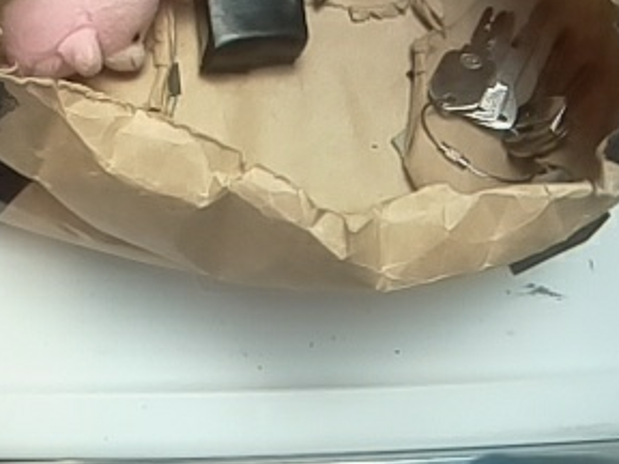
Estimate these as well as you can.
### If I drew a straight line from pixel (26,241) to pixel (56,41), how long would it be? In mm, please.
80 mm

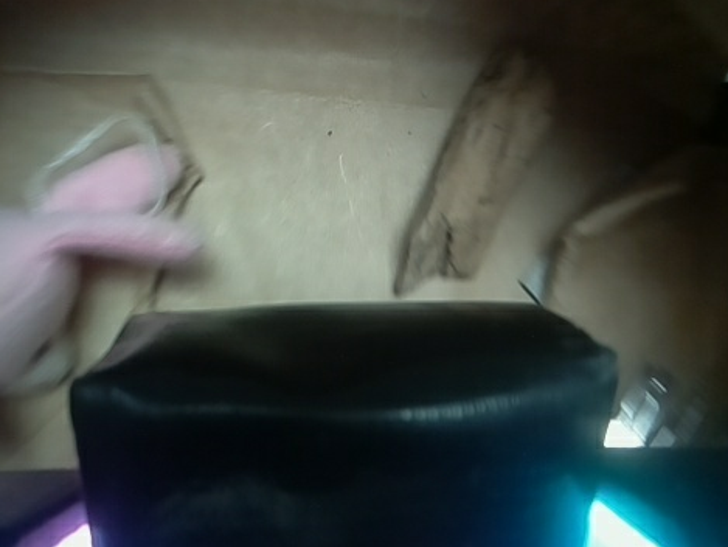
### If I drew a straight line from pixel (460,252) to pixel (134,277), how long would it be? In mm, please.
83 mm

